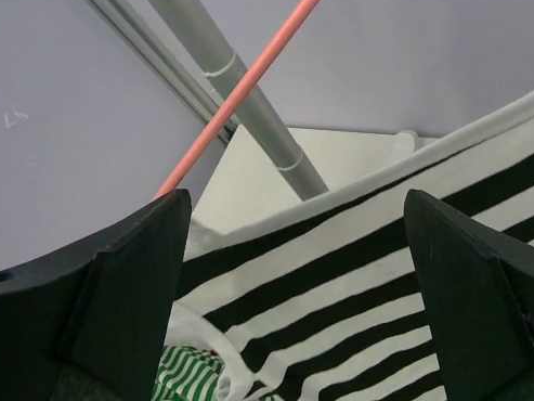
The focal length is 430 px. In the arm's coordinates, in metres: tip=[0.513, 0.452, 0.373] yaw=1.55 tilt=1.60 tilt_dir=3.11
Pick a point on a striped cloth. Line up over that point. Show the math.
Striped cloth: pixel (310, 289)
Going straight down, the gripper lands at: (341, 255)
Offset right in the image ~ -0.022 m
Offset up in the image ~ -0.004 m
Image right, in the arm's axes = (cos(yaw), sin(yaw)) = (cos(1.55), sin(1.55)) = (0.021, 1.000)
Image up, in the arm's axes = (-sin(yaw), cos(yaw)) = (-1.000, 0.021)
Move = offset right * image right + offset up * image up = -0.022 * (0.021, 1.000) + (-0.004) * (-1.000, 0.021) = (0.004, -0.022) m
Target = tip + move = (0.513, 0.452) + (0.004, -0.022) = (0.517, 0.430) m
Distance to move = sqrt(0.004**2 + (-0.022)**2) = 0.022 m
Lined up to begin with (within 0.02 m)? 0.022 >= 0.02, so no
